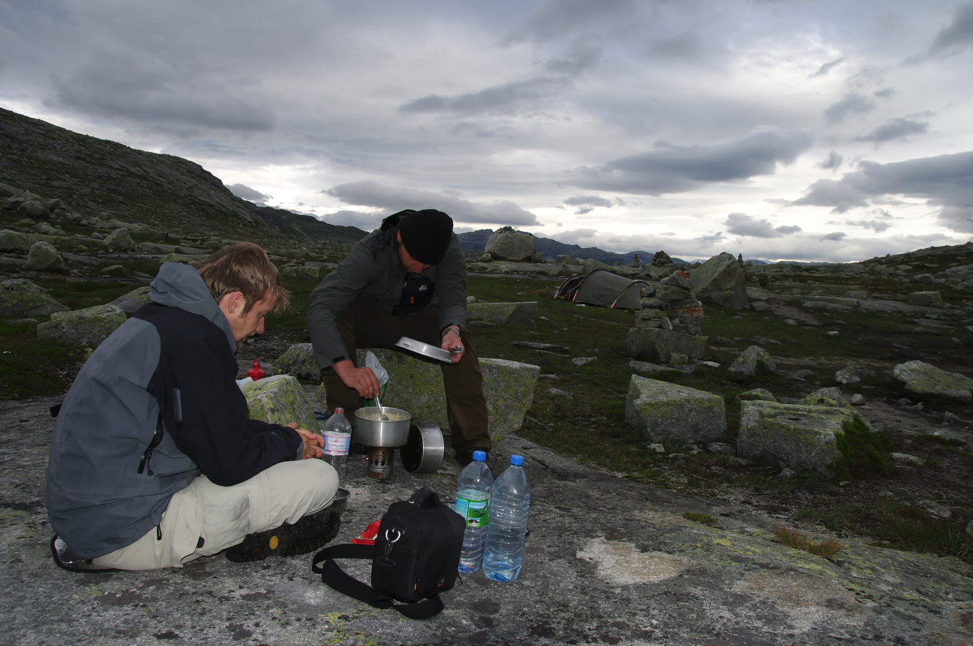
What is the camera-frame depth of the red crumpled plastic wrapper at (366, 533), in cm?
363.7
